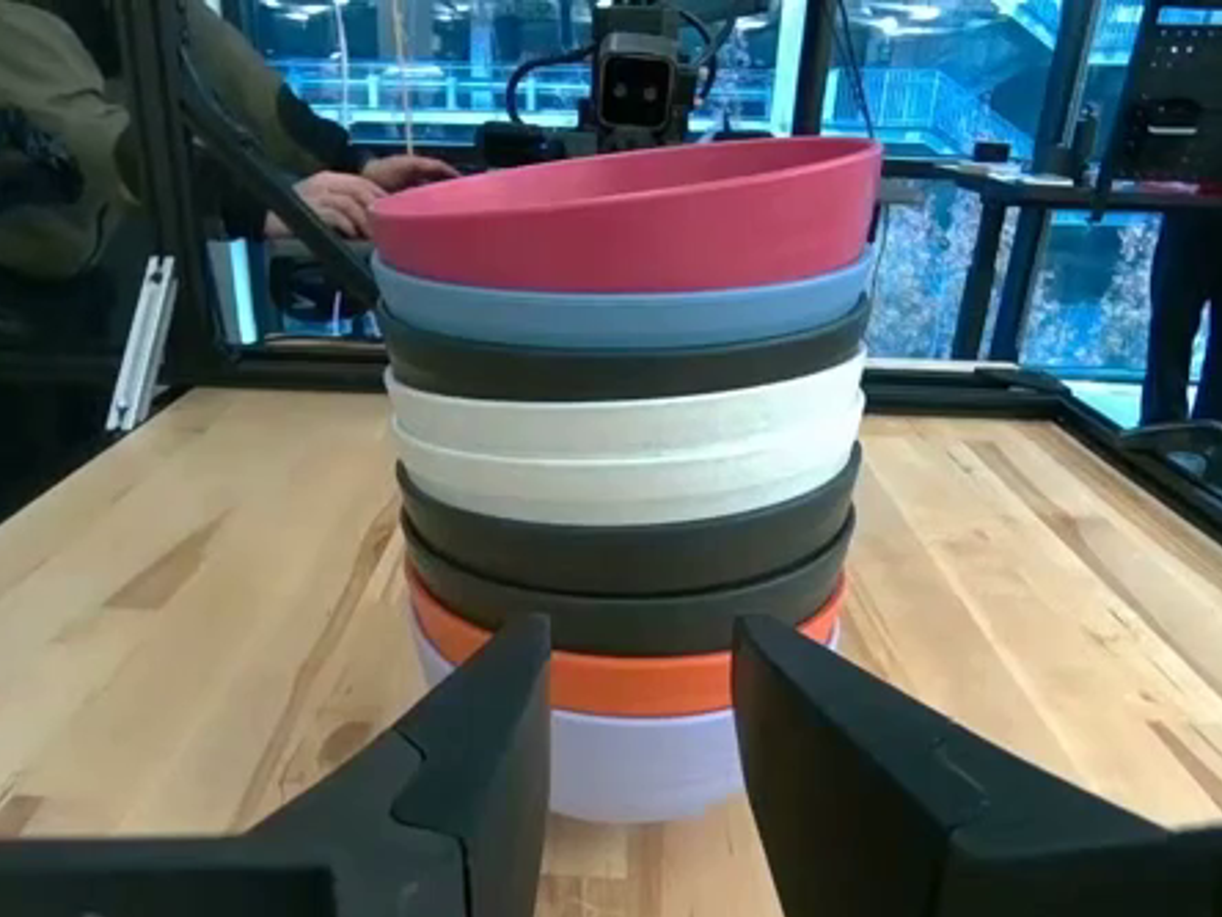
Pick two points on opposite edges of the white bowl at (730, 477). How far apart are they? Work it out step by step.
Real span ≈ 12.3 cm
Edge pixels: (411, 478), (847, 452)
Apparent span = √((847 − 411)² + (478 − 452)²) = 437 px
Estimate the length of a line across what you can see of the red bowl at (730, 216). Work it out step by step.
Real span ≈ 12.8 cm
Edge pixels: (375, 244), (874, 203)
Apparent span = √((874 − 375)² + (244 − 203)²) = 501 px
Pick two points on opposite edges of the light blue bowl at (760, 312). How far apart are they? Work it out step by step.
Real span ≈ 12.3 cm
Edge pixels: (386, 302), (857, 299)
Apparent span = √((857 − 386)² + (302 − 299)²) = 471 px
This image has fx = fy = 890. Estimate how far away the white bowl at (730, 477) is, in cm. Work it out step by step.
Depth = focal length × real span / apparent span = 890 × 12.3 / 437 = 25.1 cm
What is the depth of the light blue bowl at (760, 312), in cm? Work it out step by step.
Depth = focal length × real span / apparent span = 890 × 12.3 / 471 = 23.2 cm
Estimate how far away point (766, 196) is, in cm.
20.2
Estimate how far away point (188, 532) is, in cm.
51.5
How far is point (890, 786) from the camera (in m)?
0.064
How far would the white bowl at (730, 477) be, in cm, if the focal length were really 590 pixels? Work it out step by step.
Depth = focal length × real span / apparent span = 590 × 12.3 / 437 = 16.6 cm
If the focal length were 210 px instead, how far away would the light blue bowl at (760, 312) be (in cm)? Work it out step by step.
Depth = focal length × real span / apparent span = 210 × 12.3 / 471 = 5.5 cm
